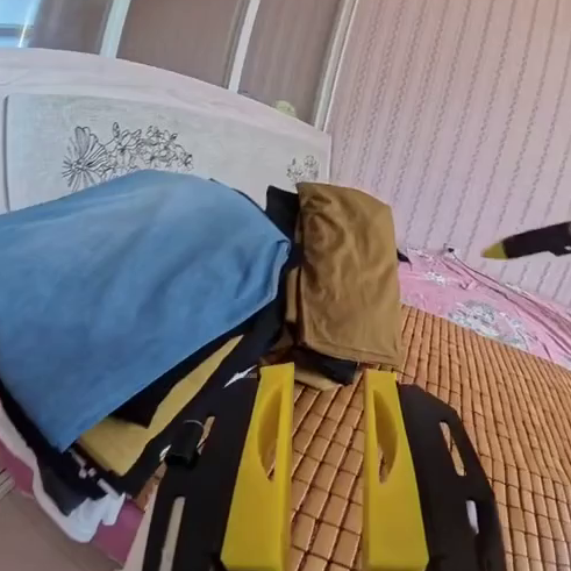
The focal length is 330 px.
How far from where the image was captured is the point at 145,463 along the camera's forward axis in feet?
0.794

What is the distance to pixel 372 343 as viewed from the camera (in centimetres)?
45.8

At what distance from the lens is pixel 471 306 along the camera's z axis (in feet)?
3.207

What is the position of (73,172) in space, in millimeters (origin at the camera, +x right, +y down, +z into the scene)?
(-419, -241, 575)

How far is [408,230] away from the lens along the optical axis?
178.1cm

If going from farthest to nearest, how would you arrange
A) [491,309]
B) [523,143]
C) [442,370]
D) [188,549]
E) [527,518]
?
[523,143], [491,309], [442,370], [527,518], [188,549]

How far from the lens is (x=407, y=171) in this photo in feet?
5.610

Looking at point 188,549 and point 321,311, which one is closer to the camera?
point 188,549

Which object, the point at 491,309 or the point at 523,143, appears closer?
the point at 491,309

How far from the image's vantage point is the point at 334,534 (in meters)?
0.234

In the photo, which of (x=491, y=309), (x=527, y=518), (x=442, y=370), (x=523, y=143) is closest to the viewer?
(x=527, y=518)

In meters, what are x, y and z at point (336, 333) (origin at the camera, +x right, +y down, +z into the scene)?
(0.067, 0.062, 0.426)

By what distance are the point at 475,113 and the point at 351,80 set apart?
27.48 inches

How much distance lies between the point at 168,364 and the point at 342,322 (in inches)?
10.43

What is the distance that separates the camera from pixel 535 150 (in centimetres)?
136.0

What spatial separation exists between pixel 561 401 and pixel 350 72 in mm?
1915

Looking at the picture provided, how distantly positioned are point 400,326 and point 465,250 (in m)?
1.433

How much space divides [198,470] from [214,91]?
1071 mm

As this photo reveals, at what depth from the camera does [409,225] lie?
177.1 centimetres

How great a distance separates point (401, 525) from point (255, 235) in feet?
0.915

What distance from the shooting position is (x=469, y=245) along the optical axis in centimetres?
163.8

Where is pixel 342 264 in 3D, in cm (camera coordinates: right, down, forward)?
(8.3, -3.2, 47.9)
